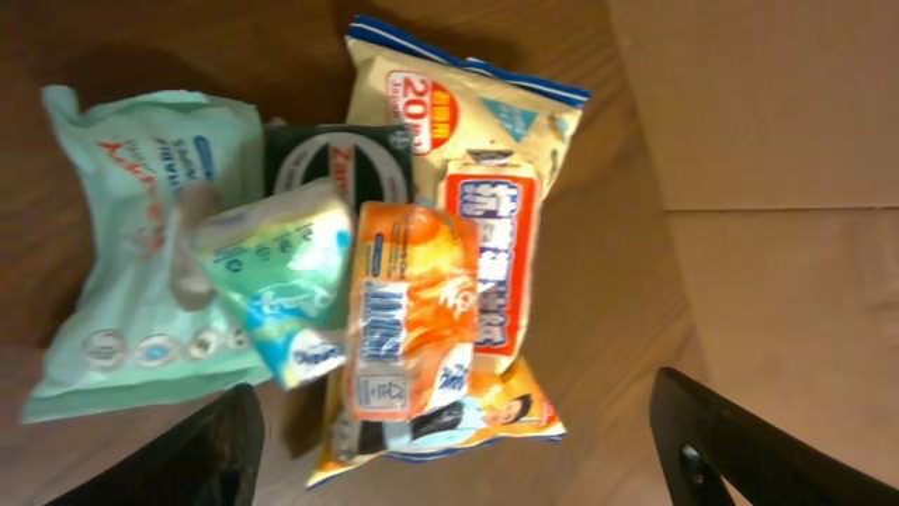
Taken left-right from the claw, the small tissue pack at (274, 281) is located 6 centimeters to the left.
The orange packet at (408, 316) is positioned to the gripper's left.
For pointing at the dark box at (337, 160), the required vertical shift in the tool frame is up.
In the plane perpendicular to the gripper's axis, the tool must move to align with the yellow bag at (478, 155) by 1 centimeter to the right and 2 centimeters up.
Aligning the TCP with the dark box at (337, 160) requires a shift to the left.
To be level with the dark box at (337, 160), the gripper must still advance 10 centimeters.
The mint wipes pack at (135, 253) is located 13 centimeters from the end effector's fingertips.
